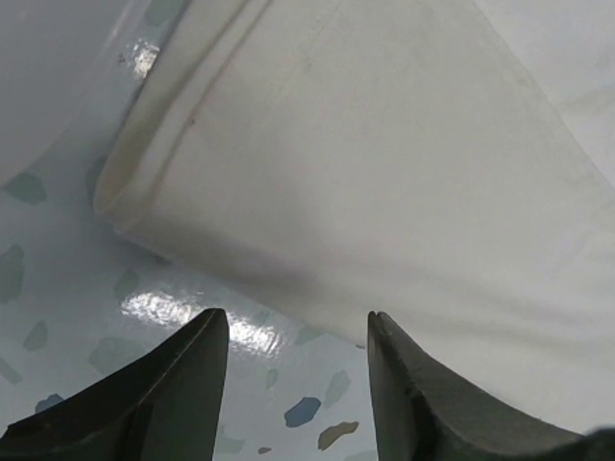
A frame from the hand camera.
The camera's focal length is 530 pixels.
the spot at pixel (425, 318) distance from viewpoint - 219 mm
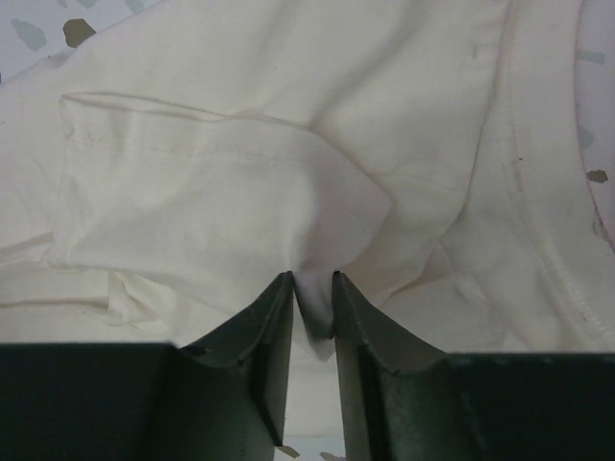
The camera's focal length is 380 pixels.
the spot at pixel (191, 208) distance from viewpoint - 179 mm
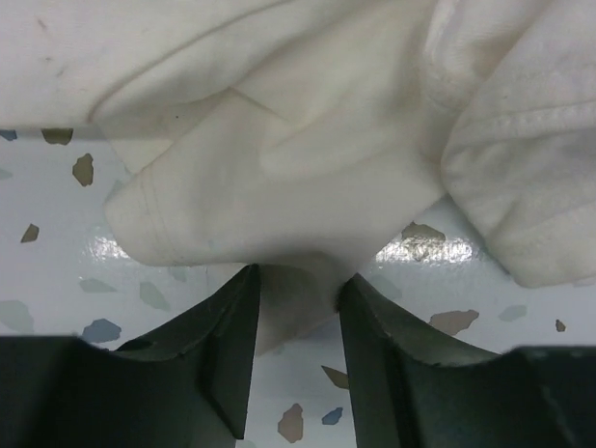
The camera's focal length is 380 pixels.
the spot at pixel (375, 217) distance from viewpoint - 139 mm
